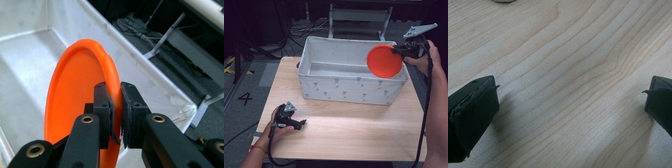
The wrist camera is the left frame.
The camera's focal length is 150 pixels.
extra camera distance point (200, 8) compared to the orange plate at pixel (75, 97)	686 millimetres
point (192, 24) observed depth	1487 millimetres
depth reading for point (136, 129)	80 millimetres
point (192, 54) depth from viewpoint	1512 millimetres
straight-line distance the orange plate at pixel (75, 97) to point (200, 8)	975 millimetres
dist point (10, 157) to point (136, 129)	136 millimetres
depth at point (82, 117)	72 millimetres
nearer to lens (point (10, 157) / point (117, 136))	Point (117, 136)
